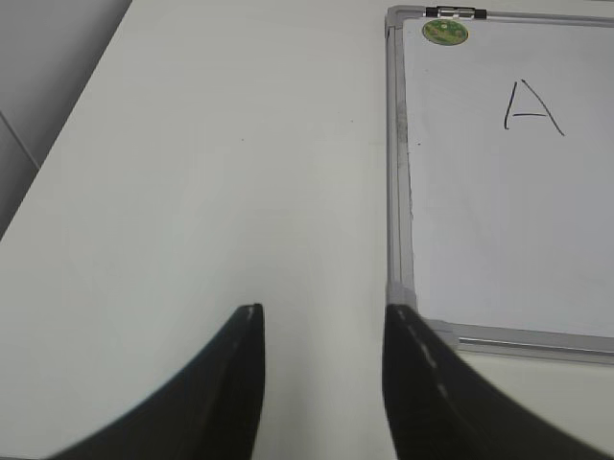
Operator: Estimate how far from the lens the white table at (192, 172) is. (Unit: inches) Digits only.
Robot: 18.0
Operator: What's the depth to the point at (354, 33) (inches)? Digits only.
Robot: 23.6
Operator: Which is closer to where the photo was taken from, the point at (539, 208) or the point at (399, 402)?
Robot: point at (399, 402)
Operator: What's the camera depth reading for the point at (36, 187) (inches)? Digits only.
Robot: 17.6
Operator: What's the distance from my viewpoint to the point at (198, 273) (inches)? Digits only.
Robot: 15.4
